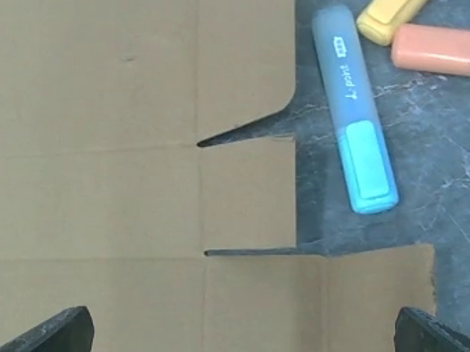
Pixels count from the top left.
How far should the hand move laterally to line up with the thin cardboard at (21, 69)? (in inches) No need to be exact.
My estimate is 5 in to the left.
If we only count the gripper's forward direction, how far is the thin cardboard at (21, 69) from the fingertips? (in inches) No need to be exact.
Roughly 9 in ahead of the tips.
